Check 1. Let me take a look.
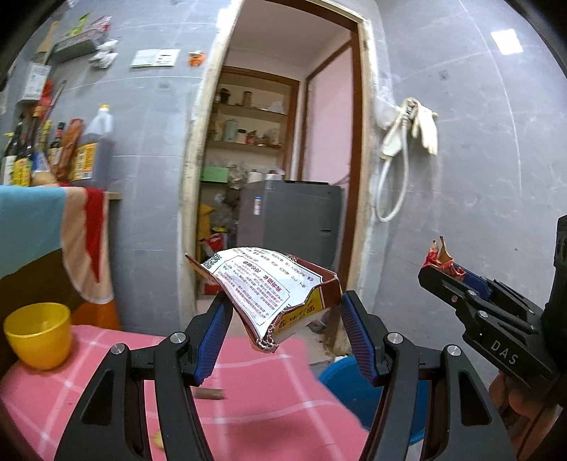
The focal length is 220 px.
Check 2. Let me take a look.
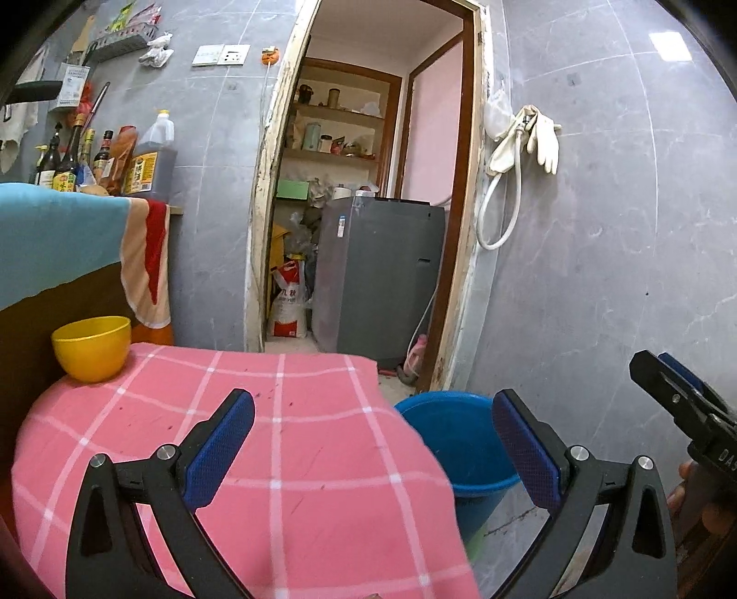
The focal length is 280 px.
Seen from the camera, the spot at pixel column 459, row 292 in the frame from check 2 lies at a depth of 101.2 centimetres.
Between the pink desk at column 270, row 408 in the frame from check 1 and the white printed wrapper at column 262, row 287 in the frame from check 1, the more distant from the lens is the pink desk.
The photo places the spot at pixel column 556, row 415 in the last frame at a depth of 68.0 centimetres.
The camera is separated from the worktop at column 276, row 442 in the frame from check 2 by 25.4 centimetres.
